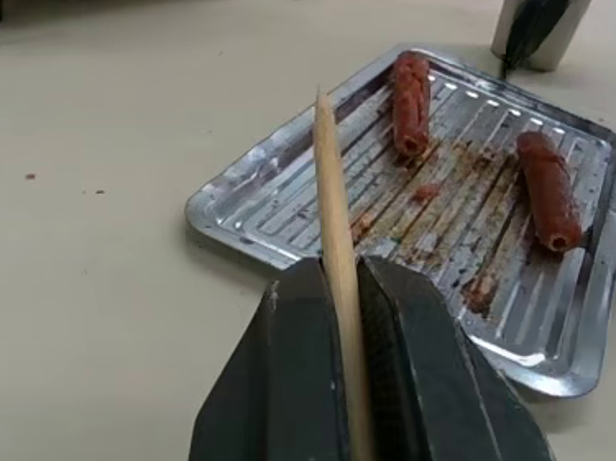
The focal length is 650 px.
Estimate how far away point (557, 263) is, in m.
0.254
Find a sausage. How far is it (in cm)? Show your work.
Location: (556, 220)
Edge pixels: (528, 196), (570, 186)
Apparent span = sqrt((570 - 528)**2 + (196 - 186)**2) = 43 px
Physical span ~ 1.7 cm
Distance = focal length * physical span / apparent span = 650 * 1.7 / 43 = 25.7 cm
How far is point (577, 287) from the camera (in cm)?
24.1
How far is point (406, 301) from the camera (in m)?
0.077
